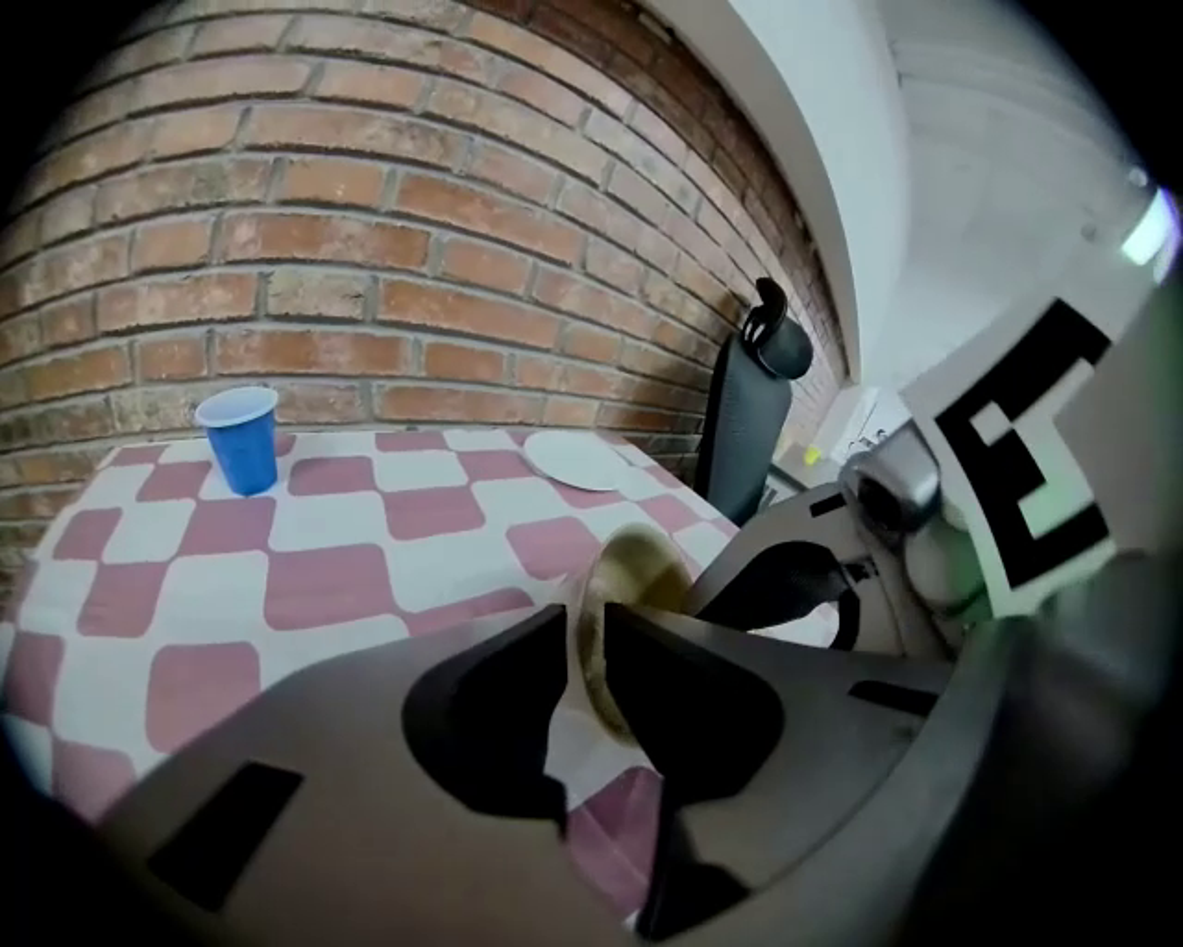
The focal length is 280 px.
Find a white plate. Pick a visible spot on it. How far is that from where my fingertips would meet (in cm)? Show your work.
Where the fingertips would meet: pixel (608, 600), depth ≈ 11.0 cm
White plate: pixel (581, 461), depth ≈ 40.3 cm
Ahead = object depth − fingertip depth = 40.3 − 11.0 = 29.3 cm
Right of the fingertips ≈ -2.0 cm
Down from the fingertips ≈ -6.8 cm
Total distance = √(ahead² + right² + down²) = √(29.3² + (-2.0)² + (-6.8)²) = 30.1 cm
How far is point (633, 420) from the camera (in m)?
0.595
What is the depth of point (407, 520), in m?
0.214
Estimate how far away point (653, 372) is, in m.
0.548
